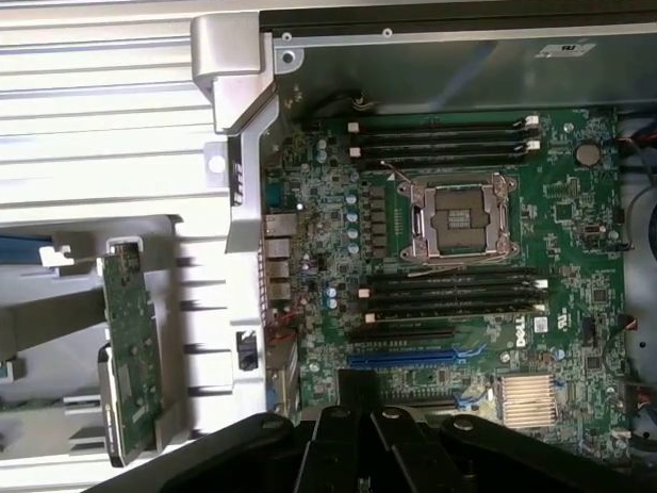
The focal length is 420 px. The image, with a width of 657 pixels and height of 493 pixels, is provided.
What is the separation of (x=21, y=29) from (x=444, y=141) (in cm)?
38.9

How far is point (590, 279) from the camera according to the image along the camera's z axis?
362mm

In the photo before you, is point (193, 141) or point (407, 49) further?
point (193, 141)

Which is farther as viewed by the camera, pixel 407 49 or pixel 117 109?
pixel 117 109

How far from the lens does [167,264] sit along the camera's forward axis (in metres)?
0.375

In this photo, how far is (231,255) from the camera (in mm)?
207

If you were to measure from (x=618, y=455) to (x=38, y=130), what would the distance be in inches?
23.27

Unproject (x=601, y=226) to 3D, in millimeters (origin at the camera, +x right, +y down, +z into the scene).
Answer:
(229, -17, 351)

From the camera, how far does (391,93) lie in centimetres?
31.5

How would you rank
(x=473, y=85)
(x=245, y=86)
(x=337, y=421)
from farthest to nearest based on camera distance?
(x=473, y=85) > (x=245, y=86) > (x=337, y=421)

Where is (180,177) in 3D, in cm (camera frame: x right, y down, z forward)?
(-13.3, -6.2, 37.8)

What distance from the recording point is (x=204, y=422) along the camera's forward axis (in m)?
0.378

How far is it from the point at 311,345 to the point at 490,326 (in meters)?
0.155

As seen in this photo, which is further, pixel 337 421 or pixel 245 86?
pixel 245 86

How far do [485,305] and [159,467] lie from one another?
31.7 centimetres

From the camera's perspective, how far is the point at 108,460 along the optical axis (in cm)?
37.6

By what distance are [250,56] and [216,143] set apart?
0.047 meters

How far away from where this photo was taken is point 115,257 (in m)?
0.307

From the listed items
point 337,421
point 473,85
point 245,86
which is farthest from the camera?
point 473,85

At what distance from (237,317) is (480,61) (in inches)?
8.09

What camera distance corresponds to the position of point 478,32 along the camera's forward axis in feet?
0.702

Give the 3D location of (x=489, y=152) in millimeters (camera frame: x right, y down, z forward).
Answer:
(136, -79, 357)

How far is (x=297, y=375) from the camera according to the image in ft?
1.117
